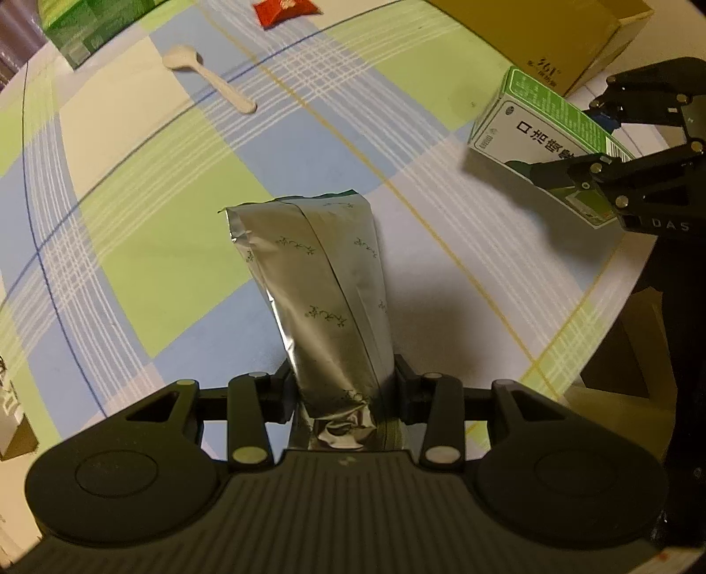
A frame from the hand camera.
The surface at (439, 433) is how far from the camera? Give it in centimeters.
6.9
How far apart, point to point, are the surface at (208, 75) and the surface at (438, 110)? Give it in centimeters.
22.2
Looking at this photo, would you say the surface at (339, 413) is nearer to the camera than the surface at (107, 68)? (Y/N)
Y
